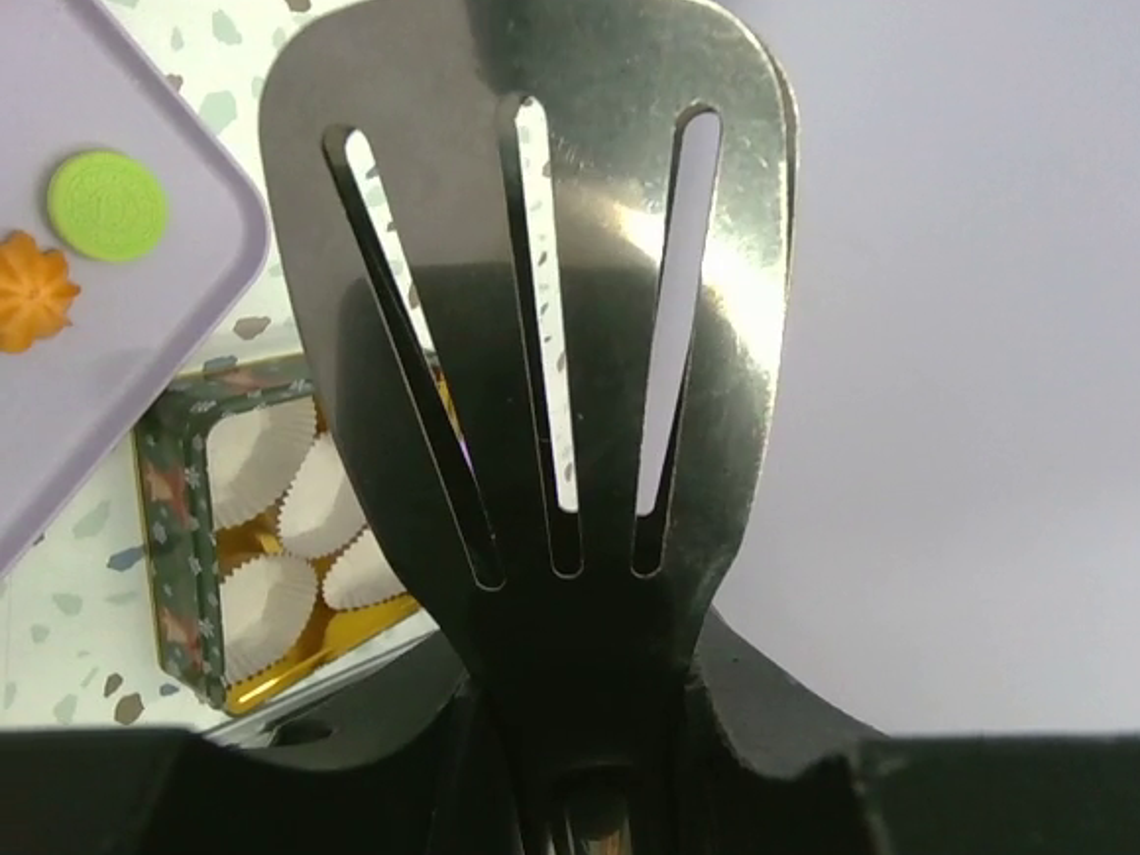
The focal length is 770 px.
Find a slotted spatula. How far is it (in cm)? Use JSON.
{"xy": [570, 614], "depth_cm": 8.5}
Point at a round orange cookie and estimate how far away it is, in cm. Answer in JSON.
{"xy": [36, 289], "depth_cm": 29.2}
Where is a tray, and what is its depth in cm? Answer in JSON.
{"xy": [81, 87], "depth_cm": 29.4}
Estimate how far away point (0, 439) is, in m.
0.31
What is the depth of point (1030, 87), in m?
0.60
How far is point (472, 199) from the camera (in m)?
0.07
